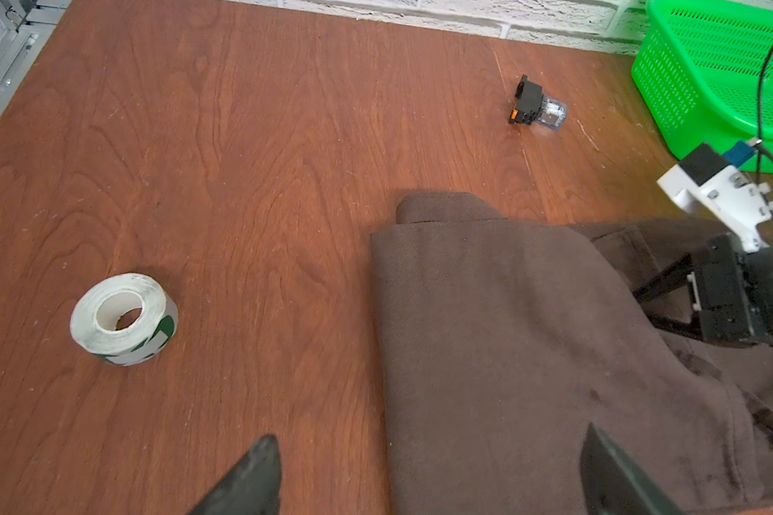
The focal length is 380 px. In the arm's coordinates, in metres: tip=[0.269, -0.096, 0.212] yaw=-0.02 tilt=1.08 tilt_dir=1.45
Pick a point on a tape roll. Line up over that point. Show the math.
Tape roll: at (123, 294)
Going straight down, the gripper lands at: (373, 489)
Error right in the image: about -0.182 m
Error up in the image: about 0.107 m
Image right, in the arm's axes = (cos(yaw), sin(yaw)) = (cos(-0.02), sin(-0.02)) = (1.000, -0.020)
Image up, in the arm's axes = (-sin(yaw), cos(yaw)) = (0.020, 1.000)
Move = error right * image right + error up * image up = -0.182 * (1.000, -0.020) + 0.107 * (0.020, 1.000) = (-0.180, 0.111) m
Goal = tip + move = (0.269, -0.096) + (-0.180, 0.111) = (0.089, 0.015) m
Length of the move = sqrt((-0.180)^2 + 0.111^2) = 0.211 m
Already lined up (within 0.02 m)? 0.211 >= 0.02, so no
